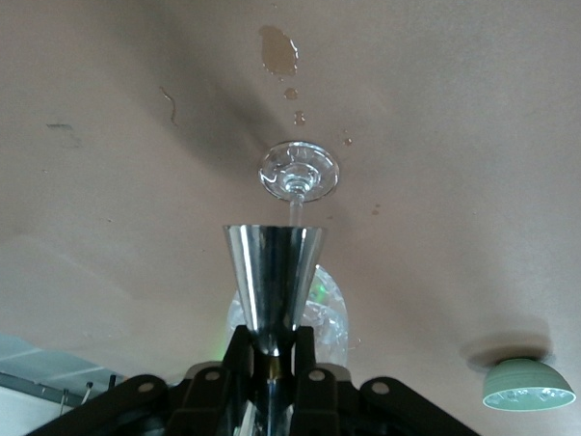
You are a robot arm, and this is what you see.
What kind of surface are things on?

A smooth, pale beige surface

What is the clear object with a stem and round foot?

A stemmed glass

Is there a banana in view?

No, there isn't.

Which is the far one, the spot at 453,106 or the spot at 90,317? Tell me briefly.

Farther: the spot at 90,317

